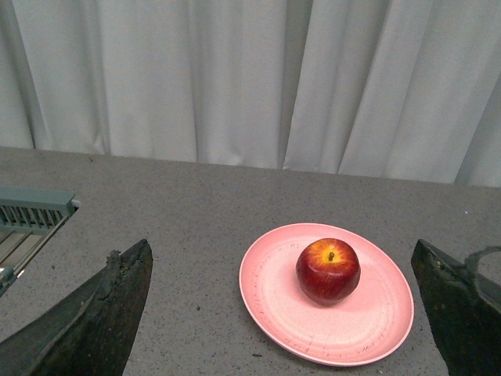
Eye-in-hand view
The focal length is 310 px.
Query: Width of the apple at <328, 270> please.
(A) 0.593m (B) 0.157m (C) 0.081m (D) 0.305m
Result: C
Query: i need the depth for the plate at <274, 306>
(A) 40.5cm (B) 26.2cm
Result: A
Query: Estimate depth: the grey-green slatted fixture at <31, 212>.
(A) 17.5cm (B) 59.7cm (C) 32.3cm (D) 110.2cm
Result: B
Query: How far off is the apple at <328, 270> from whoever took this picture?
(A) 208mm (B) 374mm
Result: B
